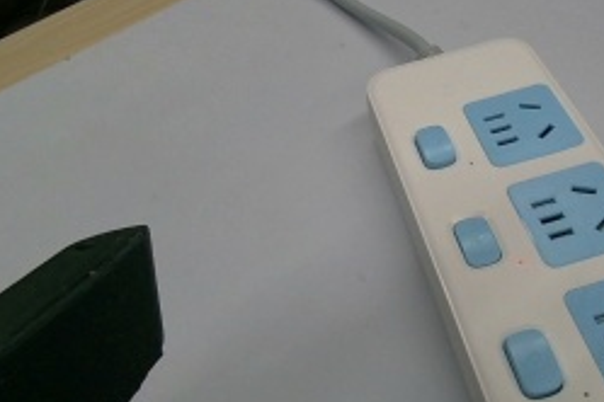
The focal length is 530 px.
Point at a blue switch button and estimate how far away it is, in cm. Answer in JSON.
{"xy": [527, 349], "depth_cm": 14.4}
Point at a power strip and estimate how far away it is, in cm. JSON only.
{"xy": [549, 255], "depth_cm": 16.1}
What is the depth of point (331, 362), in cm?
18.2
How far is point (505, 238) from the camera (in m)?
0.166
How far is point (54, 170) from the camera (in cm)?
25.3
